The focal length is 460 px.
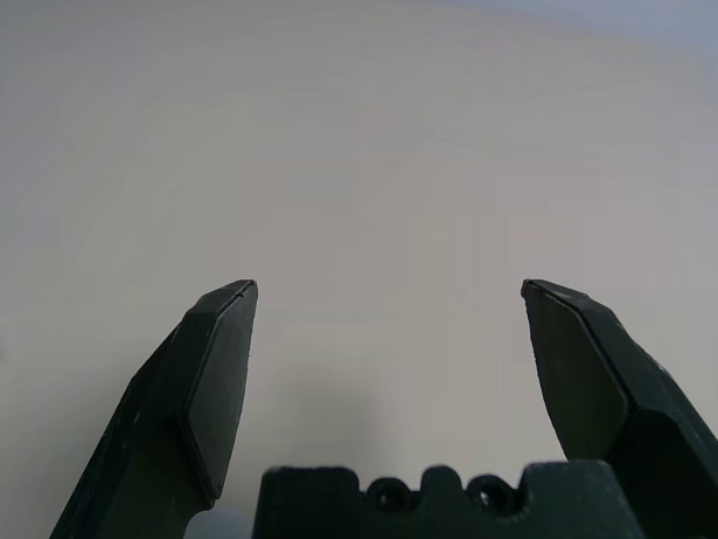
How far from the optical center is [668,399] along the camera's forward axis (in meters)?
0.076

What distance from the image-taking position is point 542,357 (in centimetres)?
11.1

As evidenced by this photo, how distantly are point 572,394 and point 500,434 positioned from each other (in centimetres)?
11.9

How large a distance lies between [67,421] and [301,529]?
0.184 m

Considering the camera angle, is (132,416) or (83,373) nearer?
(132,416)

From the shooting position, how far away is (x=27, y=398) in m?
0.199

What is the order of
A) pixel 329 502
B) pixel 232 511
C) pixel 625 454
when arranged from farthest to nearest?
pixel 232 511 → pixel 625 454 → pixel 329 502

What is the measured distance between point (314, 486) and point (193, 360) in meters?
0.044

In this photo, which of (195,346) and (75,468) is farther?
(75,468)

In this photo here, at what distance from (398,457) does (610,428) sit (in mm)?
128

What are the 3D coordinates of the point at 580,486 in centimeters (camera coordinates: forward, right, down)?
(5.9, 2.9, 2.8)

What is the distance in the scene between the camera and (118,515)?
6.7cm

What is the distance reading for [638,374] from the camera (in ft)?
0.265

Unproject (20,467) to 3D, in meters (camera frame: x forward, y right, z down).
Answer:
(0.179, -0.135, 0.079)

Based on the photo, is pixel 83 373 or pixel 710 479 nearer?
pixel 710 479

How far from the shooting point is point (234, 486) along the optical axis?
0.580 feet

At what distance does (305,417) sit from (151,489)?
12.8cm

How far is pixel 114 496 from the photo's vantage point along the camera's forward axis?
6.7 cm

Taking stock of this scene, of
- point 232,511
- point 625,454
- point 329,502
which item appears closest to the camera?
point 329,502

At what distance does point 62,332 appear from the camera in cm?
22.1

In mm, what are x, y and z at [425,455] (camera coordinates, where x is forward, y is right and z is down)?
(196, 28, 80)

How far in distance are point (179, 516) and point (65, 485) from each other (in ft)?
0.408

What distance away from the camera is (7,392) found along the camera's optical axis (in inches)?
7.88
